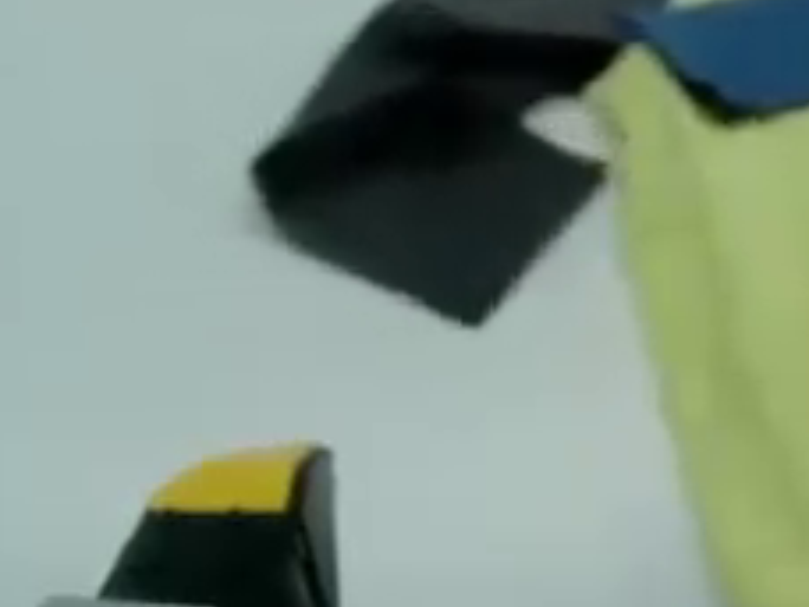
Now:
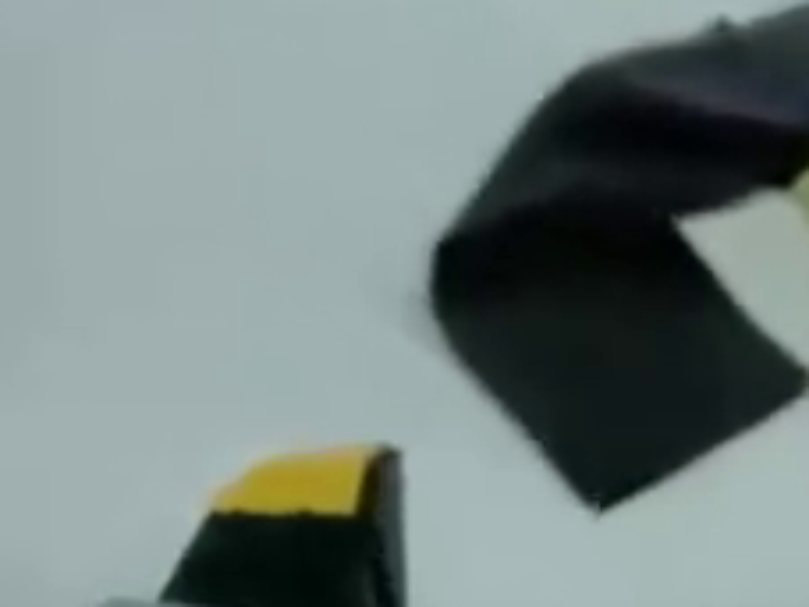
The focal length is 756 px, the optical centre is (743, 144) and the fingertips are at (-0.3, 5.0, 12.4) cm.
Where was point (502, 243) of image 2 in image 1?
[311, 152]
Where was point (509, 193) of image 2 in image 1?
[323, 106]
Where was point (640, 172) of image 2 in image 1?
[444, 83]
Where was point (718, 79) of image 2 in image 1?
out of view
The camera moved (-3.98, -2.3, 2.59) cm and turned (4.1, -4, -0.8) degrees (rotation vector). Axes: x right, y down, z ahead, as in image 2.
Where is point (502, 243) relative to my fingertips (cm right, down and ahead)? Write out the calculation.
Same point in image 1: (311, 152)
Lens distortion: too large to triangulate
Estimated depth ≈ 26.7 cm
Right of the camera ≈ -8.9 cm
Down from the camera ≈ 3.6 cm
From the fingertips = (right, down, depth) − fingertips = (-8.9, 3.6, 26.7) − (-0.3, 5.0, 12.4) = (-8.6, -1.4, 14.3) cm
Between the fingers? no
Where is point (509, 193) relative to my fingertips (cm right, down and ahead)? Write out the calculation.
Same point in image 1: (323, 106)
Lens distortion: too large to triangulate
Estimated depth ≈ 28.7 cm
Right of the camera ≈ -9.2 cm
Down from the camera ≈ 1.9 cm
From the fingertips = (right, down, depth) − fingertips = (-9.2, 1.9, 28.7) − (-0.3, 5.0, 12.4) = (-8.9, -3.1, 16.3) cm
Between the fingers? no
